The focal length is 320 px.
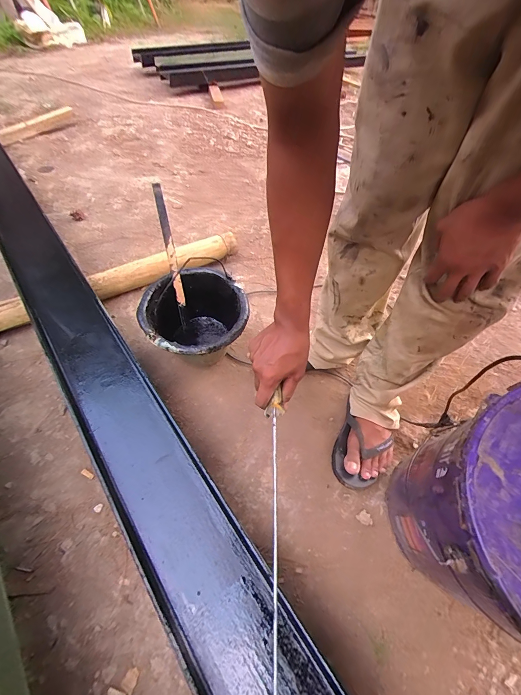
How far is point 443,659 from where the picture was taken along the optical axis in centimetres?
53.1

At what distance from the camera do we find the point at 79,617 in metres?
0.546

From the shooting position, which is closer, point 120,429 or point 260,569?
point 260,569

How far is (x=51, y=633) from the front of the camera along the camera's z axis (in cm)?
53.4

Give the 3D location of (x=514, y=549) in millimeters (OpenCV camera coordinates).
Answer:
(251, 200, 314)

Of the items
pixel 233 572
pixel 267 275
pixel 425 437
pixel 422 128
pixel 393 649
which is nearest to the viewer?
pixel 422 128

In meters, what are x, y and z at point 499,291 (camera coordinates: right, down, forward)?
(0.389, -0.091, 0.517)

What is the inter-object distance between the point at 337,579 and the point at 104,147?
199.5 cm

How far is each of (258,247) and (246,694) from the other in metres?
1.083

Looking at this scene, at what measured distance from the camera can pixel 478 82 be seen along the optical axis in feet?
1.255

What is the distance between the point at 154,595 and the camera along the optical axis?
17.49 inches

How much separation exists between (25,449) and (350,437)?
0.714 m

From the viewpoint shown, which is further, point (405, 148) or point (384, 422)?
point (384, 422)

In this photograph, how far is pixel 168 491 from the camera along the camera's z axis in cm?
54.9

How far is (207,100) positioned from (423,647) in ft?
8.889

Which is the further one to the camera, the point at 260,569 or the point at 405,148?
the point at 260,569

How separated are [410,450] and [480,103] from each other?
0.628 metres

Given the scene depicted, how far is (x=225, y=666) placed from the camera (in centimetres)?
42.7

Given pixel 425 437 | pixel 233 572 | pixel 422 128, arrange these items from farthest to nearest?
pixel 425 437, pixel 233 572, pixel 422 128

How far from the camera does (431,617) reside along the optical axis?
560 millimetres

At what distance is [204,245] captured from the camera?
1.019 metres

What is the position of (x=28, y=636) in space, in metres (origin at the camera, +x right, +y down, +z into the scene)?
(-0.392, 0.487, 0.535)

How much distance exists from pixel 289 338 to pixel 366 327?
0.366m
